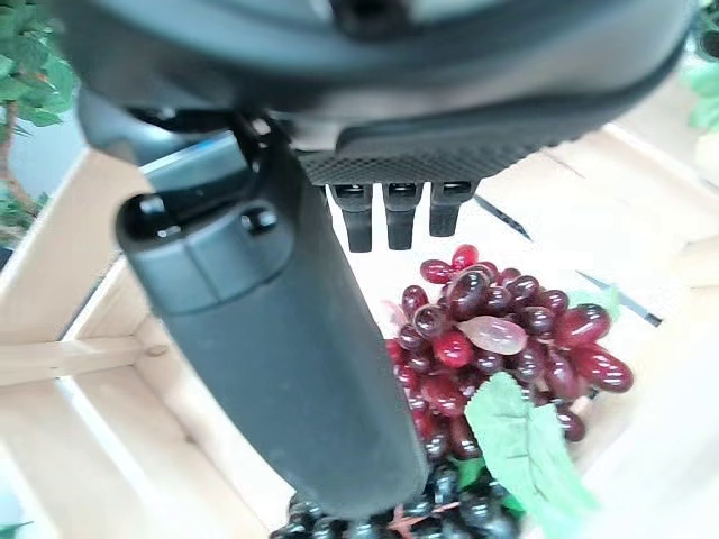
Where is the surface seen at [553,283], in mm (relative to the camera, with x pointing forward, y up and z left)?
(219, -2, -129)

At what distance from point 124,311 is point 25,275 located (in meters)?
0.075

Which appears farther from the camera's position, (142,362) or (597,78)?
(142,362)

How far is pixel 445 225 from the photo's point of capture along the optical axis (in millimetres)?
150

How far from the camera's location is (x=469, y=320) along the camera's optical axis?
0.615 feet

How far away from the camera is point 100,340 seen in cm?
28.4

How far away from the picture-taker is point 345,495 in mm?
76

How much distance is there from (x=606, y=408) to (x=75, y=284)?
0.369 metres

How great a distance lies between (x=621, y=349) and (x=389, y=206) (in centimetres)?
17.8

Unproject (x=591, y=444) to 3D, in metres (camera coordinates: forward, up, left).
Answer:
(0.196, -0.097, -0.139)

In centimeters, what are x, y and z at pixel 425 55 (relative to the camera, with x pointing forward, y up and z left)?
(4.2, 2.8, -0.9)

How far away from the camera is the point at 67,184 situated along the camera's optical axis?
20.5 cm

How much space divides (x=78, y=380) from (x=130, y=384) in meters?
0.038

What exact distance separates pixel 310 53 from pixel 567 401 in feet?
0.717

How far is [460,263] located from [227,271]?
0.201 metres

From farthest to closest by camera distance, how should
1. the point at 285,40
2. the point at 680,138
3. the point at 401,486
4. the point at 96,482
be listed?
the point at 96,482 → the point at 680,138 → the point at 401,486 → the point at 285,40

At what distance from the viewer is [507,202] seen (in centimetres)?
23.3

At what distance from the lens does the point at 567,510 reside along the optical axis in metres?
0.138

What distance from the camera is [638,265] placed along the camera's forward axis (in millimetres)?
203

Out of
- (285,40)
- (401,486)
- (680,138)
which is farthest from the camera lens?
(680,138)

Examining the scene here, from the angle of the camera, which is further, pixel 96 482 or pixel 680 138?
pixel 96 482

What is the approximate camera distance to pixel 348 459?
0.235ft

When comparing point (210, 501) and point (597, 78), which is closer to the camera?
point (597, 78)
